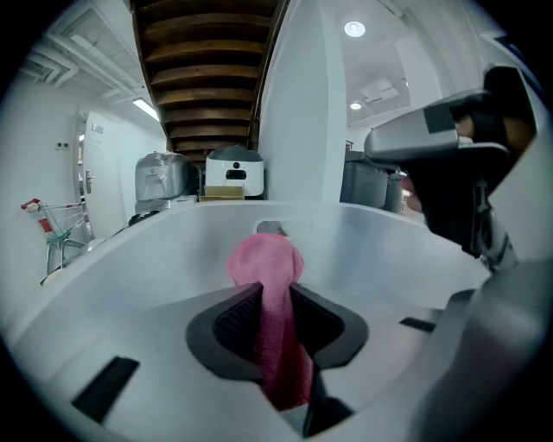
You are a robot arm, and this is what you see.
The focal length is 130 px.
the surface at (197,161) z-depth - 1.89 m.
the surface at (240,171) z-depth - 1.00 m.
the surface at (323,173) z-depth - 0.48 m.
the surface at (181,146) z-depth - 1.62 m.
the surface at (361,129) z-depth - 4.75 m.
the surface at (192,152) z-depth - 1.79 m.
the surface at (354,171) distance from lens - 0.64 m.
